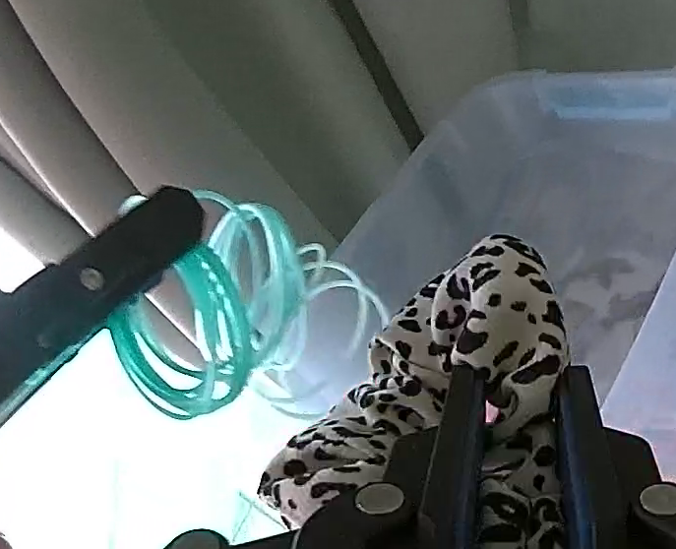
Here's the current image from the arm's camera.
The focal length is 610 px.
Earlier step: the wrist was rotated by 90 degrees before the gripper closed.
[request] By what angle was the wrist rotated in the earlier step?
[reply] 90 degrees.
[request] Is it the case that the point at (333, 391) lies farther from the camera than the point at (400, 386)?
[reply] Yes.
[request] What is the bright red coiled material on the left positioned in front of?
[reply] The coiled material is teal, not red.
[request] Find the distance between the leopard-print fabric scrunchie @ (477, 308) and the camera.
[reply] 11.8 cm.
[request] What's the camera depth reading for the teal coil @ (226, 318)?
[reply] 17.1 cm.
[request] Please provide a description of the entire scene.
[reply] A black gripper holds a bunched piece of cream fabric with dark leopard-like spots in front of a translucent plastic bin. To the left are loops of teal, tube-like material and a dark bar-shaped object, with a very bright area below them. Pale, fold-like vertical surfaces fill the background.
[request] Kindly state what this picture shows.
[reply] The picture shows a black gripper grasping a spotted piece of fabric beside a translucent bin and a loose coil of greenish material.
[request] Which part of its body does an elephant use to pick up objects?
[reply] An elephant uses its trunk to pick up objects.
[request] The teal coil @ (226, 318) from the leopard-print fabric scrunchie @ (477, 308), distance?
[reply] 8.0 cm.
